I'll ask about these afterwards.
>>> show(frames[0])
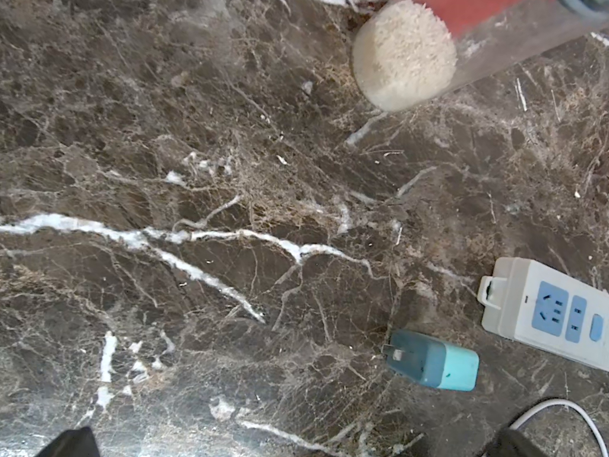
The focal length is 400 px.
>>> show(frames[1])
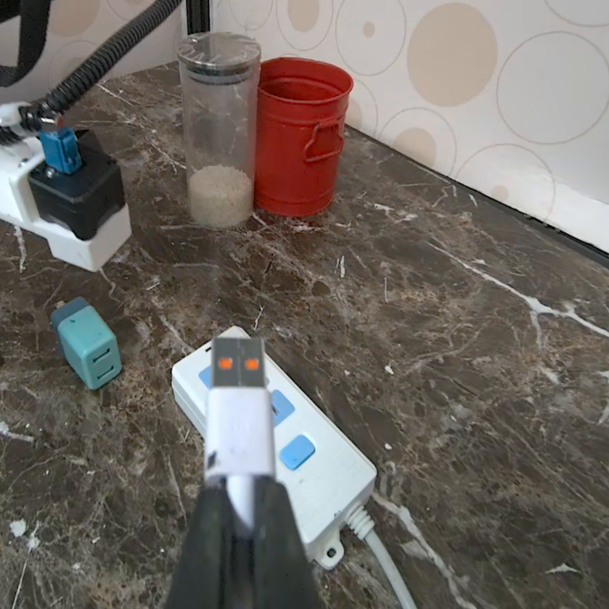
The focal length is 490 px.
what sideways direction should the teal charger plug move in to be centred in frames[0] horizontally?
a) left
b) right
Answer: a) left
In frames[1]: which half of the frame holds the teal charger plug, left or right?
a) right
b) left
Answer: b) left
